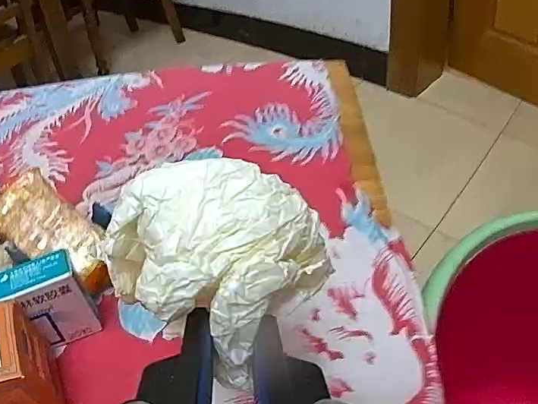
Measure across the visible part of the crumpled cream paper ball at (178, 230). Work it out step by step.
Real size: about 5.0 cm
Edges: (121, 190), (285, 304)
Size in the image = sqrt((285 - 121)^2 + (304 - 190)^2) = 200 px
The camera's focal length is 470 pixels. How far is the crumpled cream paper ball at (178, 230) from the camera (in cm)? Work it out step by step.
Depth = focal length * real size / size in the image = 470 * 5.0 / 200 = 11.8 cm
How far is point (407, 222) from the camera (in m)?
1.013
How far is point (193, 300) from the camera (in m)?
0.109
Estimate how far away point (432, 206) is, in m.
1.033
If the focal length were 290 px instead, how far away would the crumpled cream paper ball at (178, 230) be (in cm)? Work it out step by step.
Depth = focal length * real size / size in the image = 290 * 5.0 / 200 = 7.2 cm
